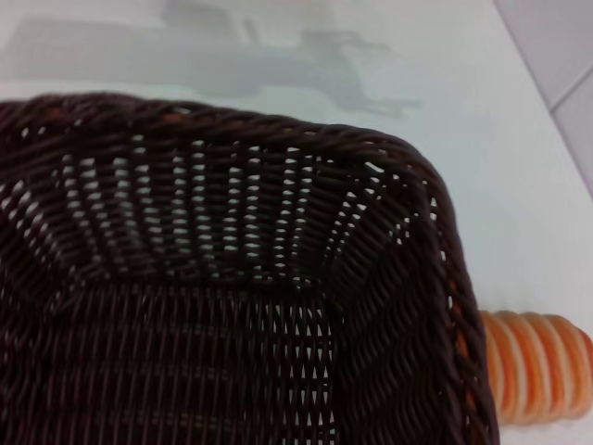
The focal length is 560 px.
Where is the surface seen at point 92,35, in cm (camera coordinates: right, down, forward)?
(-13.8, -12.3, 37.1)

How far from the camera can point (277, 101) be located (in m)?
0.404

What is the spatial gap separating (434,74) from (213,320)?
32.2cm

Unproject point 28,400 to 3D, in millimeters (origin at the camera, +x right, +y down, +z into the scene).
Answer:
(-120, 77, 247)

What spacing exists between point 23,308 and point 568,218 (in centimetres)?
39.8

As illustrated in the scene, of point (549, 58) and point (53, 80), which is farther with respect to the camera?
point (549, 58)

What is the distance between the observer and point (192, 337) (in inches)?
11.13

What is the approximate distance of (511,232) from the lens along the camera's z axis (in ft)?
1.384

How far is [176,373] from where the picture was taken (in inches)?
10.59

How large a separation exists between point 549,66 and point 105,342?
495mm

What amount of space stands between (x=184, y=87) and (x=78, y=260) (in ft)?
0.484

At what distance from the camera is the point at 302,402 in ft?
0.931

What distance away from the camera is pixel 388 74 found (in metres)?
0.475

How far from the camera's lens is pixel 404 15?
54.0cm

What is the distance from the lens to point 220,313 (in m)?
0.296

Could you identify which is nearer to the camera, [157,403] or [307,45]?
[157,403]

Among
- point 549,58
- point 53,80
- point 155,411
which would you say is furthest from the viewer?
point 549,58

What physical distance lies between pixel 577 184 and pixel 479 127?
99 millimetres

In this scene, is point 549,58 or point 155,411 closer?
point 155,411

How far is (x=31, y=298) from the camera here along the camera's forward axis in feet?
0.872

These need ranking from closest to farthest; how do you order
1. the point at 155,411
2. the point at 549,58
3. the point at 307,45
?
1. the point at 155,411
2. the point at 307,45
3. the point at 549,58

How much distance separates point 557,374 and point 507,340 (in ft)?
0.110

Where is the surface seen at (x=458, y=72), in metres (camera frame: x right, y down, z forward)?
(0.143, -0.139, 0.519)
